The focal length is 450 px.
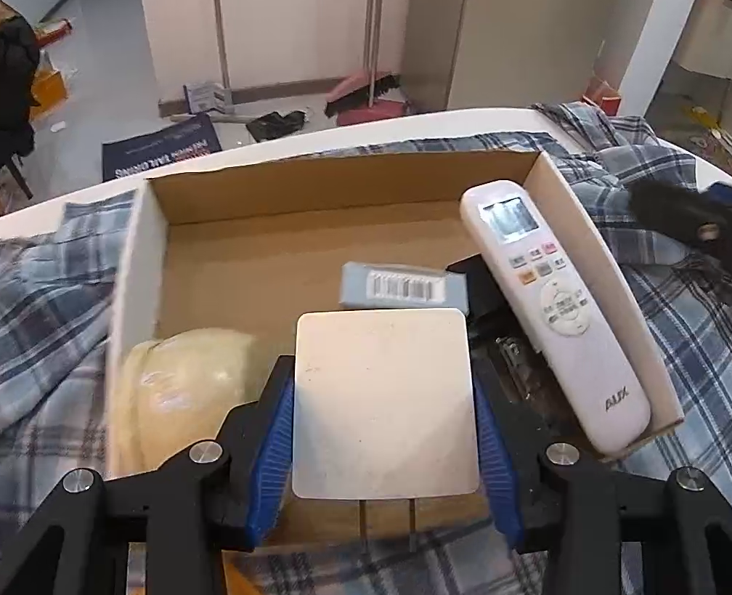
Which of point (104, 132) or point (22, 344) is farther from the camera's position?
point (104, 132)

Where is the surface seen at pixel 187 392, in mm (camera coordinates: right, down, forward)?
(-54, 29, 125)

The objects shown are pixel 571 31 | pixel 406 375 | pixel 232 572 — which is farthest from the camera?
pixel 571 31

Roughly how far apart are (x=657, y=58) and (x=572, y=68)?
491mm

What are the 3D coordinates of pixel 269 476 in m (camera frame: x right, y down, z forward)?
(-0.019, 0.036, 0.083)

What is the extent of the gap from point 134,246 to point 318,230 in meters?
0.104

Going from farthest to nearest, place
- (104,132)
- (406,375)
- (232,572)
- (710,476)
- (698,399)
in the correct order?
(104,132) → (698,399) → (710,476) → (232,572) → (406,375)

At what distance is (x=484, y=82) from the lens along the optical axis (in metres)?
1.194

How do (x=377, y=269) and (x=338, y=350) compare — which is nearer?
(x=338, y=350)

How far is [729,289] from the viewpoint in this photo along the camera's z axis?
0.810 ft

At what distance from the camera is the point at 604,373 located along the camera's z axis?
180 millimetres

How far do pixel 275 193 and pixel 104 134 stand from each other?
163.4 cm

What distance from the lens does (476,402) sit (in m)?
0.108

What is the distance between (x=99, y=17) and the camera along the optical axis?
216.2 cm

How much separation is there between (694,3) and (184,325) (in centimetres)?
197.2

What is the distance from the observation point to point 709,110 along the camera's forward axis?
189.6 centimetres

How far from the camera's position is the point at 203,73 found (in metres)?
1.391

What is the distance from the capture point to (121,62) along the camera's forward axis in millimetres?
1767

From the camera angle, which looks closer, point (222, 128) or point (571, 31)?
point (571, 31)

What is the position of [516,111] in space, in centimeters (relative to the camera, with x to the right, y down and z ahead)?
(13.7, -16.7, 36.4)

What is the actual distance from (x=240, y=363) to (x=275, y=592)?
103 mm

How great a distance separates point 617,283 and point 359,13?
150.9 centimetres

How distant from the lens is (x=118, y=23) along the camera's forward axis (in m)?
2.073
